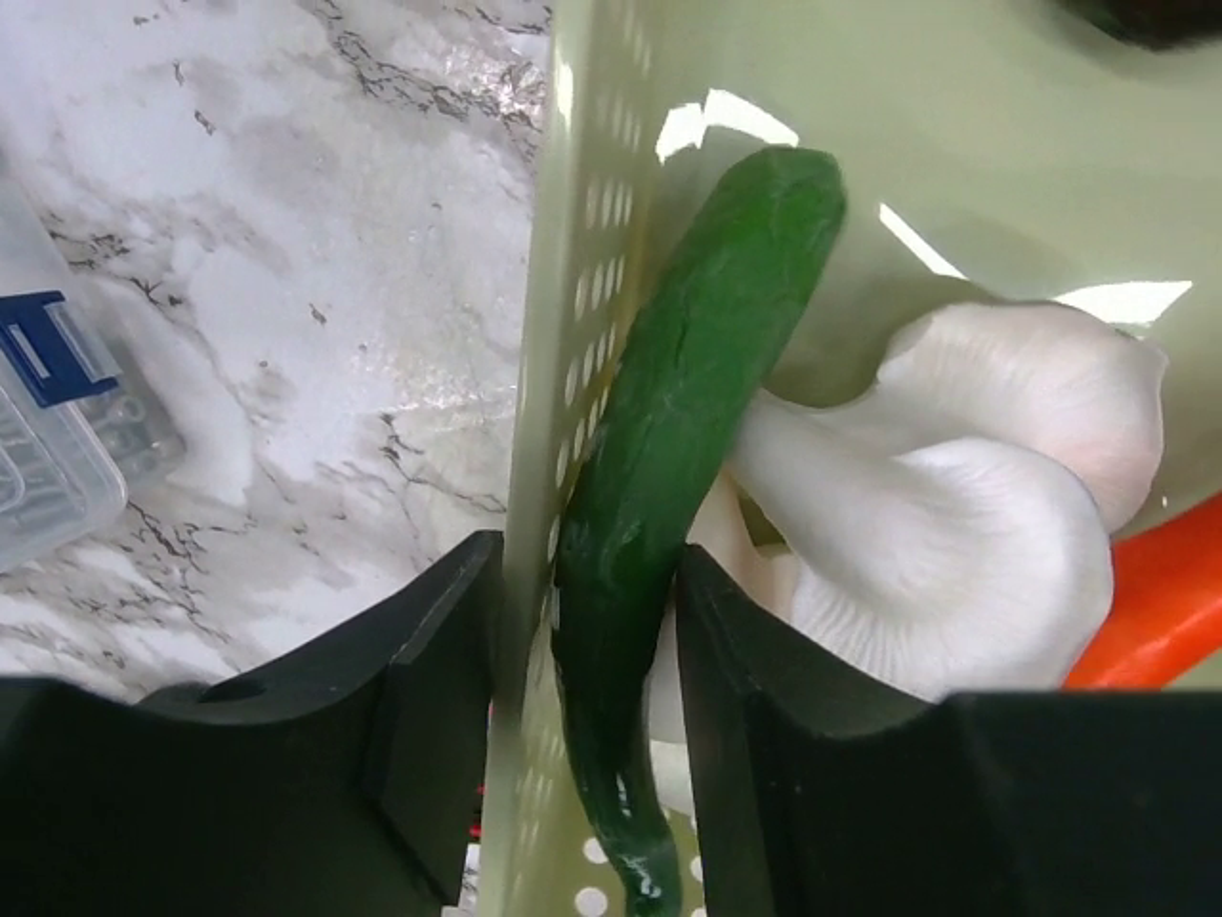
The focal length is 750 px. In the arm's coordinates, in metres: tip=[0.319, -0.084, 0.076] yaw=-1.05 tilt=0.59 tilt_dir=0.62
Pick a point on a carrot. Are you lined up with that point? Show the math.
Carrot: at (1159, 629)
Where the gripper would land: (584, 561)
Gap right in the image ≈ 0.120 m
Gap up in the image ≈ -0.017 m
Image right, in the arm's axes = (cos(yaw), sin(yaw)) = (cos(-1.05), sin(-1.05)) = (0.498, -0.867)
Image up, in the arm's axes = (-sin(yaw), cos(yaw)) = (0.867, 0.498)
Move = gap right × image right + gap up × image up = 0.120 × (0.498, -0.867) + (-0.017) × (0.867, 0.498) = (0.045, -0.113) m
New position = tip + move = (0.319, -0.084) + (0.045, -0.113) = (0.364, -0.197) m
Distance to move = √(0.045² + (-0.113)²) = 0.122 m
Lined up (within 0.02 m)? 0.122 ≥ 0.02, so no
